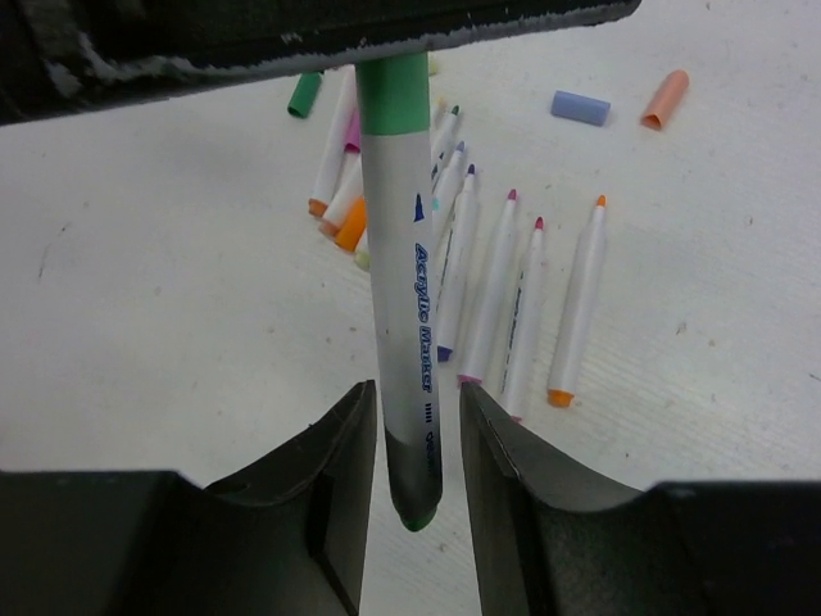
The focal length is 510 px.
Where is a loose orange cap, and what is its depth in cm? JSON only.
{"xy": [665, 99], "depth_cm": 26.5}
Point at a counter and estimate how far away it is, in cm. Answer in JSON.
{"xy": [154, 295], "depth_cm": 31.6}
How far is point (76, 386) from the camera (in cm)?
31.5
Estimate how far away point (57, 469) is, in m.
0.31
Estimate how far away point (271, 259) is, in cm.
30.4
